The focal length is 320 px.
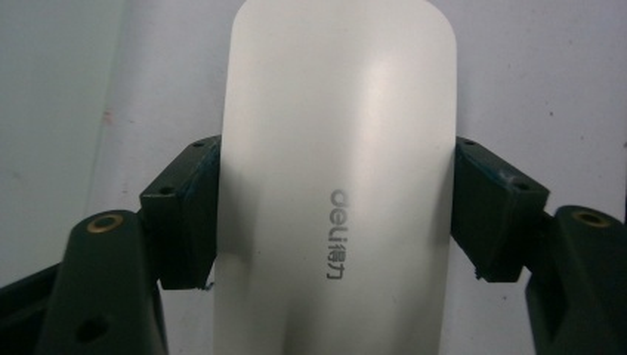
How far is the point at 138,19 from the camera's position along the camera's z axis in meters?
0.131

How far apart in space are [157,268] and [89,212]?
0.080 metres

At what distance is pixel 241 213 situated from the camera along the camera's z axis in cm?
7.9

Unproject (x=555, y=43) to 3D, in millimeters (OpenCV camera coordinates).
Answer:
(91, -50, 119)

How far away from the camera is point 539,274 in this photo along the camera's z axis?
6.0 cm

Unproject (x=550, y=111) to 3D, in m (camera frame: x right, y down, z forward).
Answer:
(0.088, -0.024, 0.118)

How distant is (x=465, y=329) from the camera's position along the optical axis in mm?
114

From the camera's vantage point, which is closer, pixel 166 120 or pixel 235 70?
pixel 235 70

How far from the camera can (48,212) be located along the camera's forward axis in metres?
0.113

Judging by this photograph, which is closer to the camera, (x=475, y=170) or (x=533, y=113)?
(x=475, y=170)

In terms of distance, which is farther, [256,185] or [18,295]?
[256,185]

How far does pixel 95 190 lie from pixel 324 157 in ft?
0.334

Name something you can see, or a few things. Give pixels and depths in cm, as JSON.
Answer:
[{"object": "white eraser", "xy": [336, 184], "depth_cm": 7.7}]

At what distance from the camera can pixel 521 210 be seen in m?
0.061

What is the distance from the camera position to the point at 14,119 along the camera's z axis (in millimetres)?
102

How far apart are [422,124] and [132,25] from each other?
12.4 cm

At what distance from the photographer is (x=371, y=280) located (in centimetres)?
7.7

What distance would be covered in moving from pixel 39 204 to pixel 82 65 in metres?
0.052
